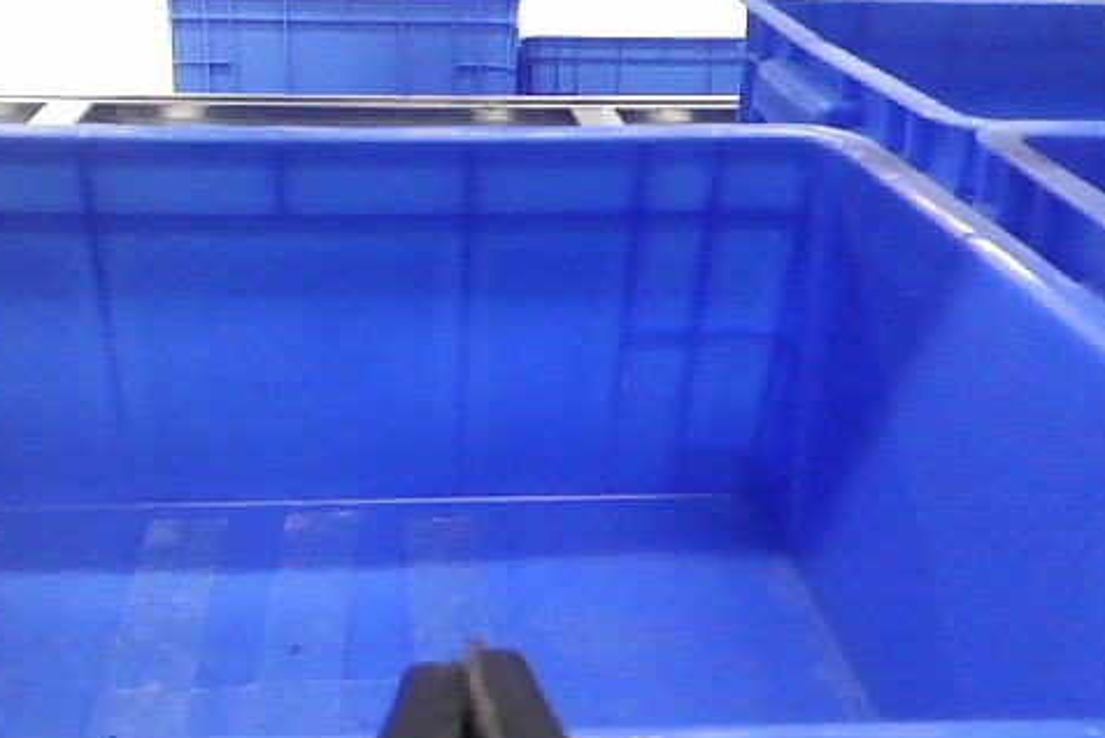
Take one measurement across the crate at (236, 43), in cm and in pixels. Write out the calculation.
True size ≈ 43.0 cm
Edge pixels: (172, 41), (514, 46)
Apparent size = √((514 − 172)² + (46 − 41)²) = 342 px
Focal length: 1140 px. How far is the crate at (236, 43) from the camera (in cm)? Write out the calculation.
Depth = focal length × true size ÷ apparent size = 1140 × 43.0 ÷ 342 = 143.3 cm
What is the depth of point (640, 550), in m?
0.47
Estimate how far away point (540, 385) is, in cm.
47.0
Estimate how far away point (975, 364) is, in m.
0.33
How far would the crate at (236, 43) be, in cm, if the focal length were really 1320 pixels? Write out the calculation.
Depth = focal length × true size ÷ apparent size = 1320 × 43.0 ÷ 342 = 166.0 cm
